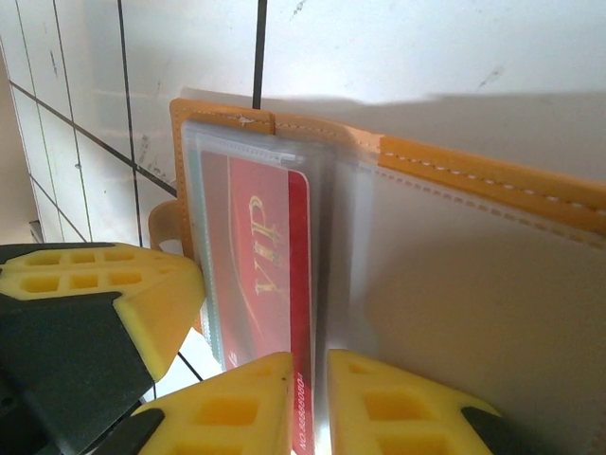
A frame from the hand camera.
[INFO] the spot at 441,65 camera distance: 7.2 centimeters
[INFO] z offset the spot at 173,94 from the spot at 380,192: 6.2 centimeters
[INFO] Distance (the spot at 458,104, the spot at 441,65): 0.8 centimeters
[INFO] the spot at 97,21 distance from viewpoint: 18.5 centimeters
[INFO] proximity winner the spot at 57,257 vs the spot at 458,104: The spot at 458,104
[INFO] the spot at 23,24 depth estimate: 28.7 centimeters
